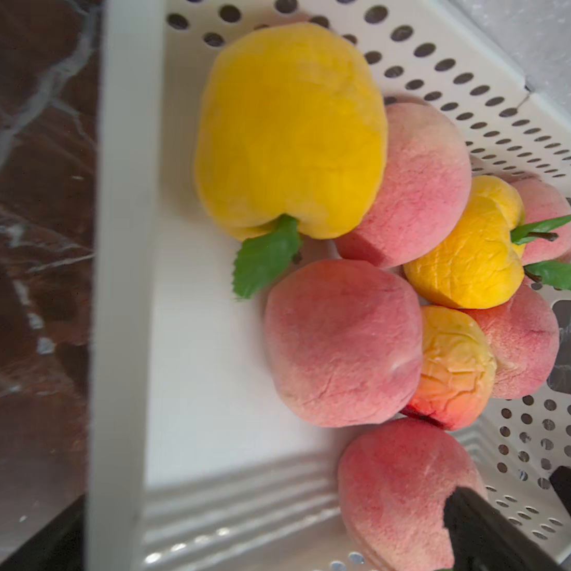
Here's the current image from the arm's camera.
Would you be wrong to say the pink peach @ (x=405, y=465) is in neither the centre nor the left of the picture?
Answer: no
Rotating the image by a full turn, which half holds the pink peach, left or right?
Answer: right
